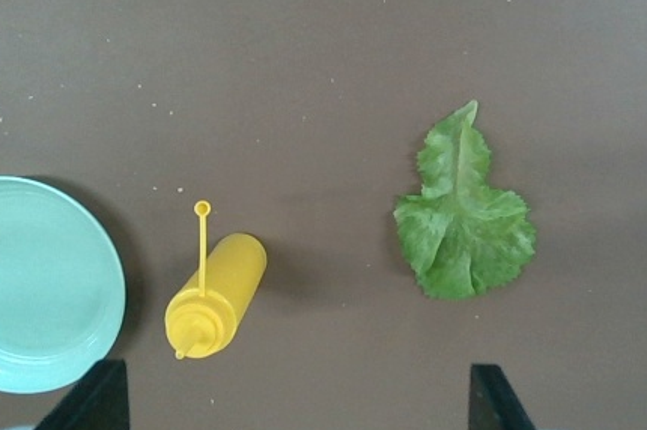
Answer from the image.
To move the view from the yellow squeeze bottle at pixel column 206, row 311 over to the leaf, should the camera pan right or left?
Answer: right
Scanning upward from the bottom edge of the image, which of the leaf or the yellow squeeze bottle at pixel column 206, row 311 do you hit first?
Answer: the yellow squeeze bottle
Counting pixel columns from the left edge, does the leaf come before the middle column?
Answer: no
